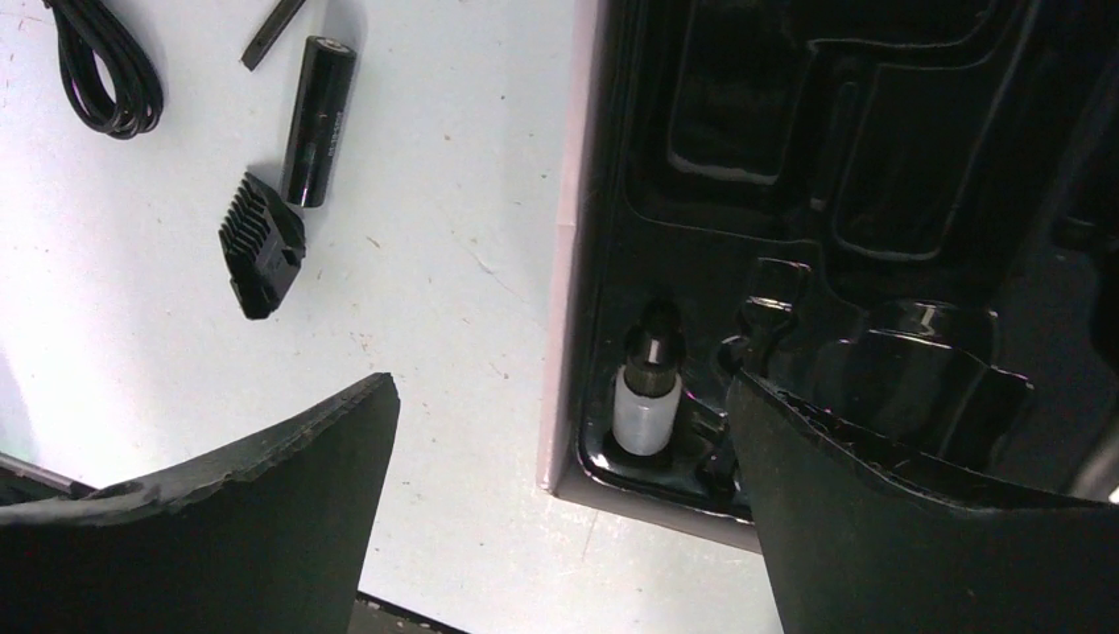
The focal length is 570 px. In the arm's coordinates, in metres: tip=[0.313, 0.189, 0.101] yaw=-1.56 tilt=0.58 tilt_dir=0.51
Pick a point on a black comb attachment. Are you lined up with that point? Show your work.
Black comb attachment: pixel (261, 227)
Spot straight below the gripper: (590, 342)
Gap right in the image ~ -0.168 m
Gap up in the image ~ 0.014 m
Image right, in the arm's axes = (cos(yaw), sin(yaw)) = (cos(-1.56), sin(-1.56)) = (0.011, -1.000)
Image up, in the arm's axes = (-sin(yaw), cos(yaw)) = (1.000, 0.011)
Move = gap right * image right + gap up * image up = -0.168 * (0.011, -1.000) + 0.014 * (1.000, 0.011) = (0.012, 0.168) m
Target = tip + move = (0.313, 0.189) + (0.012, 0.168) = (0.325, 0.357) m
Distance to move = sqrt(0.012**2 + 0.168**2) = 0.168 m
Lined up (within 0.02 m)? 0.168 >= 0.02, so no
